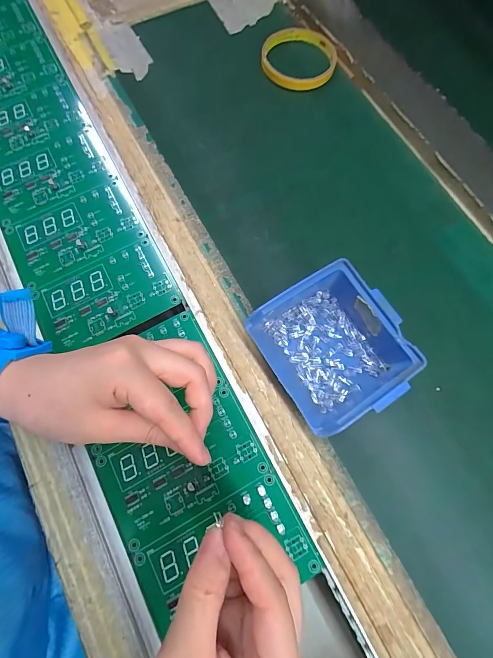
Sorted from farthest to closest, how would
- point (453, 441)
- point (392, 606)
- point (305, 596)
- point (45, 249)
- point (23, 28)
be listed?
point (23, 28)
point (305, 596)
point (45, 249)
point (453, 441)
point (392, 606)

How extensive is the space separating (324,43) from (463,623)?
0.55 m

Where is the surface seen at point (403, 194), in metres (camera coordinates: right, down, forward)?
(0.158, -0.136, 0.334)

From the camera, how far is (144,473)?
0.27 metres

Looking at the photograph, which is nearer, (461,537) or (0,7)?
(461,537)

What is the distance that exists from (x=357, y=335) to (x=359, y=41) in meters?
0.30

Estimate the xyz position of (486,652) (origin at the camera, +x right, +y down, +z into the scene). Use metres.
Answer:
(0.163, 0.219, 0.244)

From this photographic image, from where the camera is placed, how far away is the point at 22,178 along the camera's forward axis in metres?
0.34

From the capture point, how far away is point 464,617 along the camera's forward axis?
24.8 cm

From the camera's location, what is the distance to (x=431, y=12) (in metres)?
1.38

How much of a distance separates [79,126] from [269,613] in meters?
0.46

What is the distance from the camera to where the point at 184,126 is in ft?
1.16

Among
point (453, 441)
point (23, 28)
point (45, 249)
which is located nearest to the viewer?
point (453, 441)

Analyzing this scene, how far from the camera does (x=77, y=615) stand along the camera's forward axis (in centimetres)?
24.3

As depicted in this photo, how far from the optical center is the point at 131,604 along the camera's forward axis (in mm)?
248

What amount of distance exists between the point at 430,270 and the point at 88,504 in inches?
13.86

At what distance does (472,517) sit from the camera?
263 millimetres

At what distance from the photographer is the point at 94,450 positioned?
27.7 centimetres

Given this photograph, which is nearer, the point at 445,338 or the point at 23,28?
the point at 445,338

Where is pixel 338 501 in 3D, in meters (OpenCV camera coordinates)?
(0.070, 0.130, 0.263)

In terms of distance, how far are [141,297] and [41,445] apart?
0.474ft

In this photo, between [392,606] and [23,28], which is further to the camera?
[23,28]

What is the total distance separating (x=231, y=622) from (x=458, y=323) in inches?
11.01
